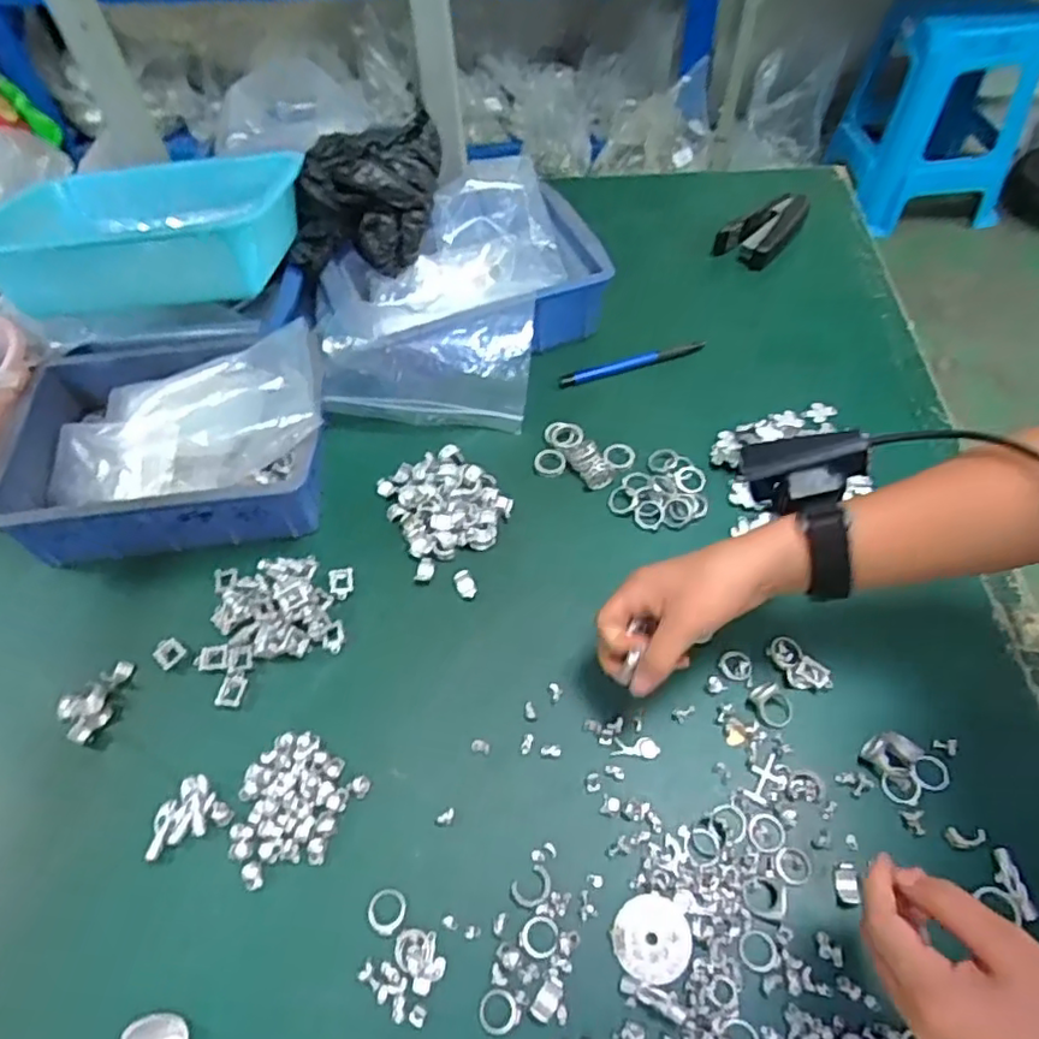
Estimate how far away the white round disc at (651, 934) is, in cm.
40.1
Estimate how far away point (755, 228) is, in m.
0.746
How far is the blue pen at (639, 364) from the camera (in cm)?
66.6
